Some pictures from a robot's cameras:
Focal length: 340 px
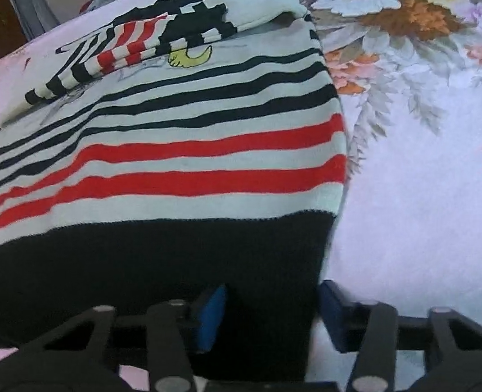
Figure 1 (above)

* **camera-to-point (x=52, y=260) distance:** 7.9 in
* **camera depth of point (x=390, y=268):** 5.8 in
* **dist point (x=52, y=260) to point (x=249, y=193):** 5.6 in
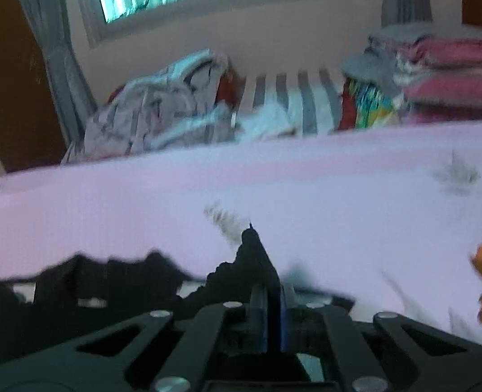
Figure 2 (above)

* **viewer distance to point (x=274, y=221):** 11.4 in
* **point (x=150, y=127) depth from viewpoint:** 47.4 in
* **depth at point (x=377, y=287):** 8.3 in
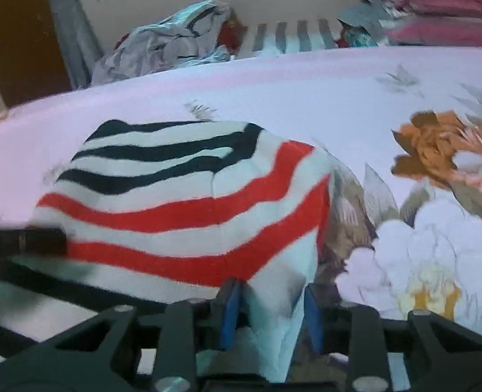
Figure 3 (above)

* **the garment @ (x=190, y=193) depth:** 8.5 in
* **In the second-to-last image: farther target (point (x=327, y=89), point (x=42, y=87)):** Point (x=42, y=87)
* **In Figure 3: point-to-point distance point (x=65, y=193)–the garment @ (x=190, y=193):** 4.1 in
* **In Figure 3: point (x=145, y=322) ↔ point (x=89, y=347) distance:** 0.7 in
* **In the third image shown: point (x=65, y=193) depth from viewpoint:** 9.2 in
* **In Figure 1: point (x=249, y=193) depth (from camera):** 7.6 in
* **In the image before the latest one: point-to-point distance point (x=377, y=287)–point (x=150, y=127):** 44.4 in
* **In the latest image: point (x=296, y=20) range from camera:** 62.6 in
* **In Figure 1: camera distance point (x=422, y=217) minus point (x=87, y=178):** -2.8 in
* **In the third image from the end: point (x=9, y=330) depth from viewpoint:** 7.1 in
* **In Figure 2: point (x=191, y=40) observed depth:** 63.4 in
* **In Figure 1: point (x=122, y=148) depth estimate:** 9.6 in
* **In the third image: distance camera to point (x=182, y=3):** 63.3 in
